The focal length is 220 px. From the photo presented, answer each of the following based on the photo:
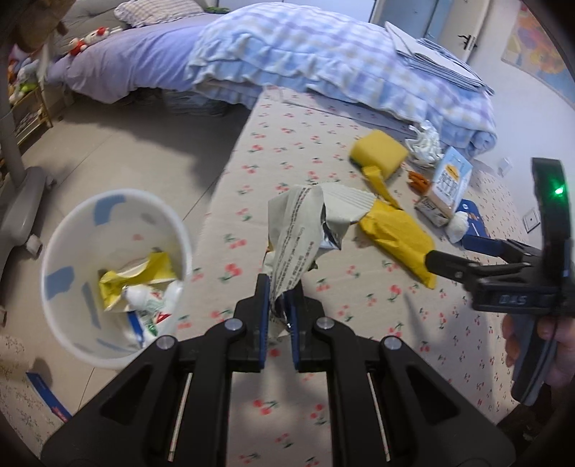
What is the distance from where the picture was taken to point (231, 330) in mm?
70

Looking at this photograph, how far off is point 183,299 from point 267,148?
0.645 ft

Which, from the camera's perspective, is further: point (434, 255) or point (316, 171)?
point (316, 171)

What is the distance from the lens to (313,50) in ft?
1.021

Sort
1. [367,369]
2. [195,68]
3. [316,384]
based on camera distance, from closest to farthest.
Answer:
[367,369] < [316,384] < [195,68]

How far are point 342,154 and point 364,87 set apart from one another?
155 mm

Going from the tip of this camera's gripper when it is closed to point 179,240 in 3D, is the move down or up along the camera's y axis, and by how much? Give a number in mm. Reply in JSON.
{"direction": "up", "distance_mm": 22}

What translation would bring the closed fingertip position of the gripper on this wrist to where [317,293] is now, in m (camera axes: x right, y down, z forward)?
(0.032, 0.021, 0.044)

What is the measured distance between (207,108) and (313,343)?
36.44 inches

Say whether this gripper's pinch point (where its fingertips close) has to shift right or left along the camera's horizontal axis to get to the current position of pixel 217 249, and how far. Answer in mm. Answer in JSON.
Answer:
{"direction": "left", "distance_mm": 51}

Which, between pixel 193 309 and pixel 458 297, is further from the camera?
pixel 458 297

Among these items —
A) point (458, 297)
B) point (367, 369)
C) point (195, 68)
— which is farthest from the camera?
point (195, 68)

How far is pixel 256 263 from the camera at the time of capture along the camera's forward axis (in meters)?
0.180

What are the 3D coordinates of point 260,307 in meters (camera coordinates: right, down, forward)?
(-0.007, 0.032, 0.084)

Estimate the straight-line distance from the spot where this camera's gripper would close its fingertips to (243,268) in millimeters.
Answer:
54

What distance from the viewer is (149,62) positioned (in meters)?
0.454

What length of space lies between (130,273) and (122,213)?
0.082m

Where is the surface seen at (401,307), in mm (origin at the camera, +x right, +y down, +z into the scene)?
(118, 78, 177)

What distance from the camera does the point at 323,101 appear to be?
0.348 metres

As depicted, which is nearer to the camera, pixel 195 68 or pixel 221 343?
pixel 221 343

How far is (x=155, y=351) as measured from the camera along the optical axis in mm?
55

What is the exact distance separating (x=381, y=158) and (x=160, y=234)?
0.962 feet

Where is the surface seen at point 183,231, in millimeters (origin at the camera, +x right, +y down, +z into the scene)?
(-88, 5, 192)

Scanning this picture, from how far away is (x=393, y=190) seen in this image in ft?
0.865

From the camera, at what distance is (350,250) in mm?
203

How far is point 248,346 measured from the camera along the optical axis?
0.066 meters
